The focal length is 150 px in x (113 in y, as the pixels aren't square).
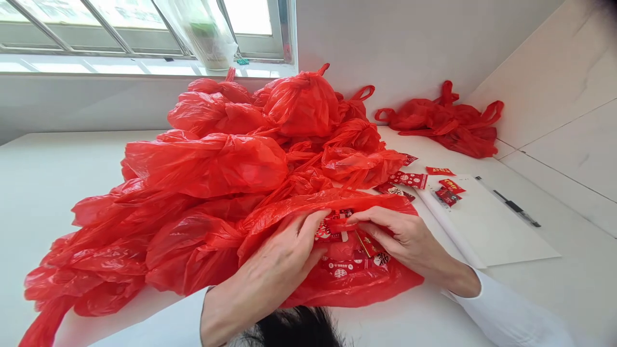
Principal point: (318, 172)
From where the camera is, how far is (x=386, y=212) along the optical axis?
0.18 m

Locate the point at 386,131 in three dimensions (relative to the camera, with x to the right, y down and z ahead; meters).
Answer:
(0.229, -0.183, 0.510)

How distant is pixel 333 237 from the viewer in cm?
23.6

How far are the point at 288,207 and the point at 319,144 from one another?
0.21 meters

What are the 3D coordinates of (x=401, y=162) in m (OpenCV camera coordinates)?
(0.173, -0.028, 0.317)

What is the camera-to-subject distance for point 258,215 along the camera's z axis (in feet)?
0.63

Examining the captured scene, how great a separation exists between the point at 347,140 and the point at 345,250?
27.5 centimetres

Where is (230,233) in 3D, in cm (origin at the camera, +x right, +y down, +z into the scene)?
(-9.8, 9.0, 16.9)

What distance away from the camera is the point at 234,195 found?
0.794 ft

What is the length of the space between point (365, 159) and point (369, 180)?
7.1 centimetres

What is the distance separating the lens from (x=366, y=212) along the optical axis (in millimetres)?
191

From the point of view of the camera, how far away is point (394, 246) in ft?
0.57

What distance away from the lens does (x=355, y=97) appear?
1.291 ft

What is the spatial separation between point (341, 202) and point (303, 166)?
0.12 metres

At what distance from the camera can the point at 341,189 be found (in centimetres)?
26.7

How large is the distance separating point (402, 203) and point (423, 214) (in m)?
0.10

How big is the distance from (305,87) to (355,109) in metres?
0.16

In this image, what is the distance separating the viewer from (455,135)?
0.43m
